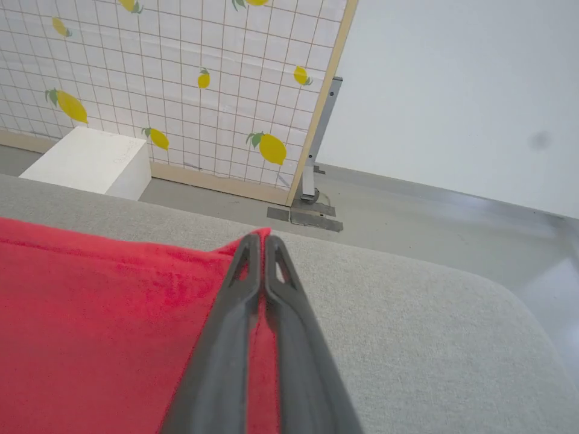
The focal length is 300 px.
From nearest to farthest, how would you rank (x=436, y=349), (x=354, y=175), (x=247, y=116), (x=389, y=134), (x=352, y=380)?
1. (x=352, y=380)
2. (x=436, y=349)
3. (x=247, y=116)
4. (x=389, y=134)
5. (x=354, y=175)

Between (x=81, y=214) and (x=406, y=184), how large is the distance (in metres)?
1.10

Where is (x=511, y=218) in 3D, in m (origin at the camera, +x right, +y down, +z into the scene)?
(0.870, 0.006, 1.264)

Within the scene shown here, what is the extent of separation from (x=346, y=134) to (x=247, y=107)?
1.278 ft

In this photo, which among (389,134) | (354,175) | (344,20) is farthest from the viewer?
(354,175)

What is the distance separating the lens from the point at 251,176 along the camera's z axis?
92.9 centimetres

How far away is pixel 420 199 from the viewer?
1.22 meters

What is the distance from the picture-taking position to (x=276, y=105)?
2.517ft

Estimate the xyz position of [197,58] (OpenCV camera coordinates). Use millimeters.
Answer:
(-219, -383, 686)

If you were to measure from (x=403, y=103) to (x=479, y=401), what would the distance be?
836 mm

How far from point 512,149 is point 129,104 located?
1200 millimetres

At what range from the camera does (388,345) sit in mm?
331

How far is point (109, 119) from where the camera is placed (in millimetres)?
803

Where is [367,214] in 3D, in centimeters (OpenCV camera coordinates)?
(26.8, -0.7, 108.2)

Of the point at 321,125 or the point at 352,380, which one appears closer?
the point at 352,380

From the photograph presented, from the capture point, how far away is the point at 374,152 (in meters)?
1.07

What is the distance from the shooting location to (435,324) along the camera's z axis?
0.37 meters

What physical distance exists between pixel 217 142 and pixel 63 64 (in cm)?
45.1

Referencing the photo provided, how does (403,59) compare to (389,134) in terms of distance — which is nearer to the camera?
(403,59)

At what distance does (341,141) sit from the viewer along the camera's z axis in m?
1.04

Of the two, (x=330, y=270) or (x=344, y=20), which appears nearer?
(x=330, y=270)

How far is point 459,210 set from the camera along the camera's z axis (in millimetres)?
1228

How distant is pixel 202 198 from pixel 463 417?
2.703ft
